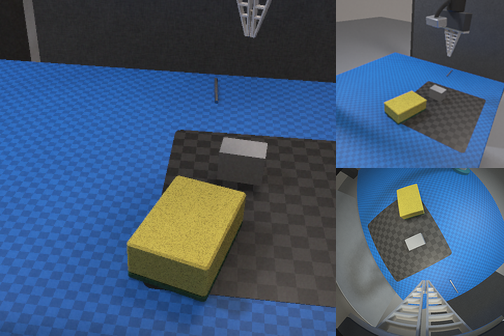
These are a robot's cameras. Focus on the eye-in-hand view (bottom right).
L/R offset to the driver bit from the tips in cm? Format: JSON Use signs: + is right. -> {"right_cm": 10.6}
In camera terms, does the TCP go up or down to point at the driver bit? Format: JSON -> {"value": "down"}
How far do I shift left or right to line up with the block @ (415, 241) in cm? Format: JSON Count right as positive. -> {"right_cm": -3.3}
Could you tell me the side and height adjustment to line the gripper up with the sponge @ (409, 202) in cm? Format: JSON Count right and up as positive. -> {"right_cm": -5.1, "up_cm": 18.4}
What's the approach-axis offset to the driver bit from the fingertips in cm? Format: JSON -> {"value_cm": 13.3}
